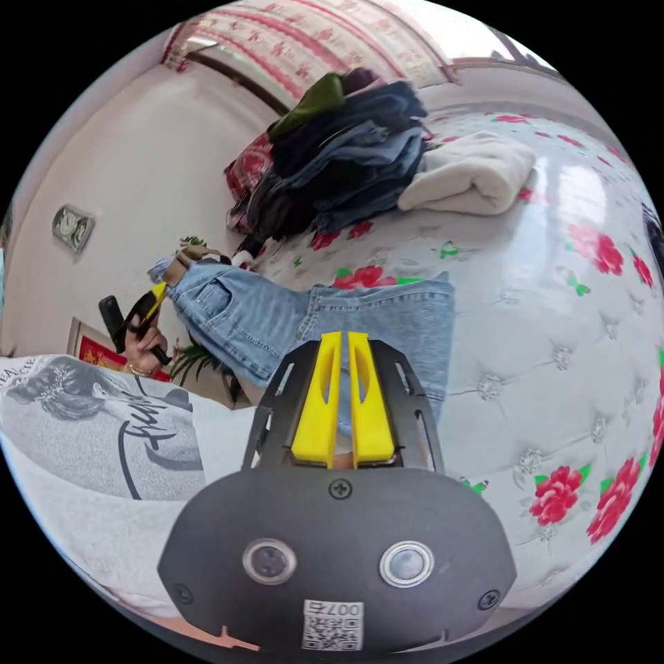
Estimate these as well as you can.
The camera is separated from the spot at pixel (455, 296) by 29.5 centimetres.
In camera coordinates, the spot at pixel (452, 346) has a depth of 26.2 centimetres.
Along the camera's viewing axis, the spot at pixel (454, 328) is 27.3 centimetres out.
